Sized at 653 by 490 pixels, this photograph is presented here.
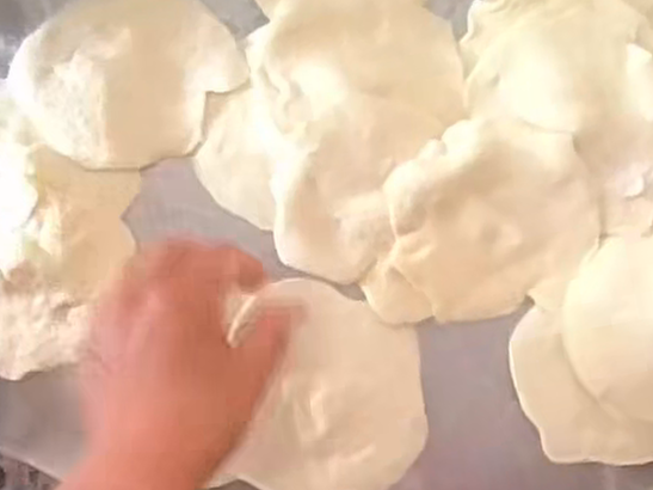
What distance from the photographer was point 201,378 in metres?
0.383

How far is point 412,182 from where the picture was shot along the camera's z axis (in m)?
0.460

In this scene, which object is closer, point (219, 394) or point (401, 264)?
point (219, 394)

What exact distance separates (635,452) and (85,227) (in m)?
0.302

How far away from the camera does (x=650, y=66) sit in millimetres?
470

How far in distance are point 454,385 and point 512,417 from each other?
3.4cm

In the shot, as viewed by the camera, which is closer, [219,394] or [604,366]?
[219,394]

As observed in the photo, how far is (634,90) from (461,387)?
0.174m

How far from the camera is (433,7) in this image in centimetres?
48.7

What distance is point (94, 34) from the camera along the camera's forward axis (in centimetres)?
48.3

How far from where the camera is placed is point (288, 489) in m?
0.472

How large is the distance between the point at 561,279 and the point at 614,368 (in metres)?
0.051

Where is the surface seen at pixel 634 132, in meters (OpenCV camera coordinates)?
(0.154, -0.057, 0.468)

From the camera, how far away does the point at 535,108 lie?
0.470 metres

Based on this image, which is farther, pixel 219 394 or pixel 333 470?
pixel 333 470

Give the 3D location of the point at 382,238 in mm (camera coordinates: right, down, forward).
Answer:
(29, -3, 480)

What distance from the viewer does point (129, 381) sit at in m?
0.372

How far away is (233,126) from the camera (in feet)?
1.587

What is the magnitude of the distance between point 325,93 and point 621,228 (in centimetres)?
16.5

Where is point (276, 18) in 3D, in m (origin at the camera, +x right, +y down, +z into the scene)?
(-0.026, -0.119, 0.481)

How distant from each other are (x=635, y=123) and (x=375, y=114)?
0.427 feet
